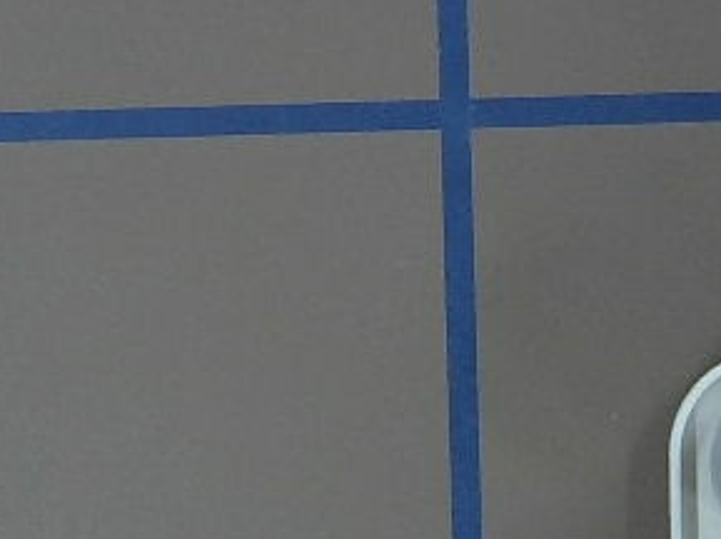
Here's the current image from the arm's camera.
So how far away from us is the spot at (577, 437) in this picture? around 38.5 cm
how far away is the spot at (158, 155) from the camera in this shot around 38.5 cm
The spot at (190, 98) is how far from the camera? around 38.4 cm
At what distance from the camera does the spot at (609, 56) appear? around 38.1 cm
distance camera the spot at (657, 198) around 38.2 cm
